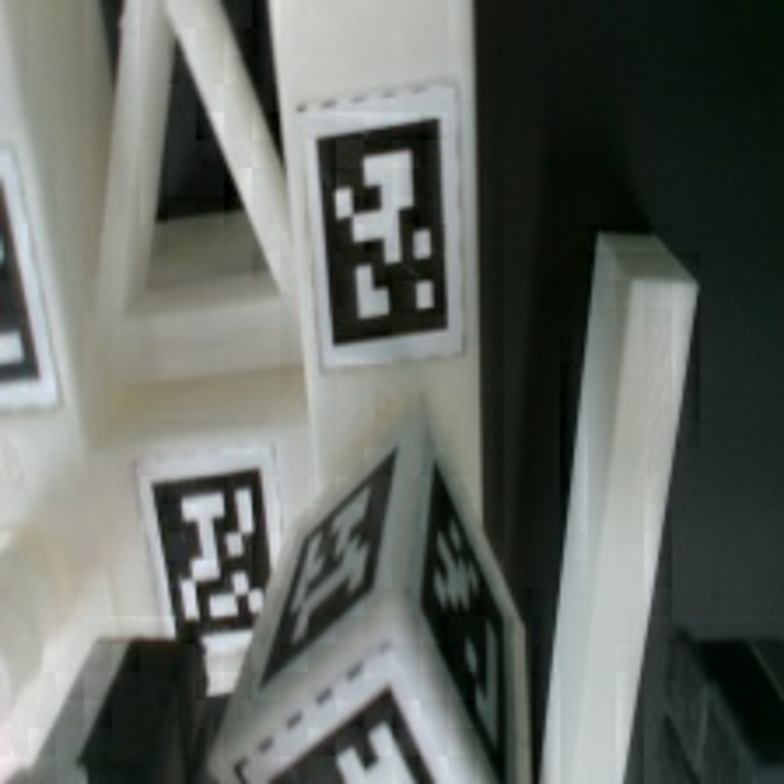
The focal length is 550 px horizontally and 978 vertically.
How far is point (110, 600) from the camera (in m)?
0.108
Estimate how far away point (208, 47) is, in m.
0.094
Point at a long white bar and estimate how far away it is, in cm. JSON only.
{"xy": [642, 302], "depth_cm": 16.5}
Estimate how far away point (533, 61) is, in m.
0.180
